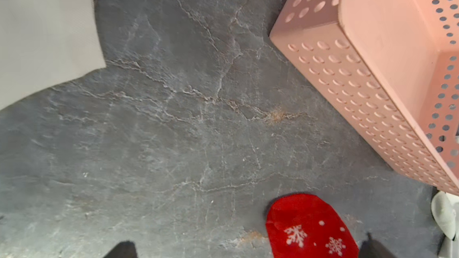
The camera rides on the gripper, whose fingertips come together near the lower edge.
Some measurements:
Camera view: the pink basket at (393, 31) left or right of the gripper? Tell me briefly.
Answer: I'm going with right.
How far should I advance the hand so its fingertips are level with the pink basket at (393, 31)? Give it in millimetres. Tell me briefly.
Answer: Approx. 266 mm.
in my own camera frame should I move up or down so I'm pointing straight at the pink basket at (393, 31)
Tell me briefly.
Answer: Up, in the image.
